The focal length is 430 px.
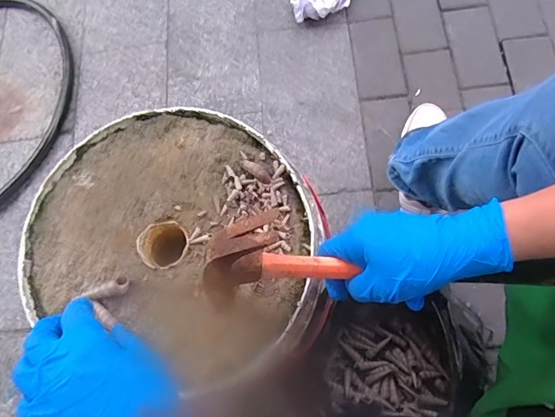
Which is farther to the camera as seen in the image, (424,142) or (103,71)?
(103,71)

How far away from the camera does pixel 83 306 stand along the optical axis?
12.88 inches

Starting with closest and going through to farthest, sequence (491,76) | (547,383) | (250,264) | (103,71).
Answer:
1. (250,264)
2. (547,383)
3. (491,76)
4. (103,71)

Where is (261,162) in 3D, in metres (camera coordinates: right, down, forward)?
(-0.016, -0.047, 0.454)

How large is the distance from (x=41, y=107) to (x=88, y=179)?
1.803 ft

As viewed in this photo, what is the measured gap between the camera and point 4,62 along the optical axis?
0.960 m

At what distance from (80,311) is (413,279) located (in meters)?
0.248

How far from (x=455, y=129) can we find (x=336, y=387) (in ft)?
1.391

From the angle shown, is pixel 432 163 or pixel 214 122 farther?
pixel 432 163

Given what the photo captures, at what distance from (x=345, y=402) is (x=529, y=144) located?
45.8cm

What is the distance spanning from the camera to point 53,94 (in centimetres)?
92.0

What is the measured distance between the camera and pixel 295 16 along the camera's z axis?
883 mm

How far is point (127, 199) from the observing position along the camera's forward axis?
0.455 m

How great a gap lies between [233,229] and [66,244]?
0.705 feet

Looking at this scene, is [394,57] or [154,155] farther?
[394,57]

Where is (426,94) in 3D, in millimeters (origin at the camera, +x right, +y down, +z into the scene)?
(289, -220, 834)

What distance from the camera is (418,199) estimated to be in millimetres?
670

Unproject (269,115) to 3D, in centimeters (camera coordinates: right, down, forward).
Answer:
(-1.4, -18.3, 87.0)

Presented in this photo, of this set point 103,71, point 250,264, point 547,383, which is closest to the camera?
point 250,264

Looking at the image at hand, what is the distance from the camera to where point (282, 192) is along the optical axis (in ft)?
1.456

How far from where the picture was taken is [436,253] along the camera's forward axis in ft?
1.038

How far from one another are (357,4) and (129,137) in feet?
2.032

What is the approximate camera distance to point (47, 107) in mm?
911
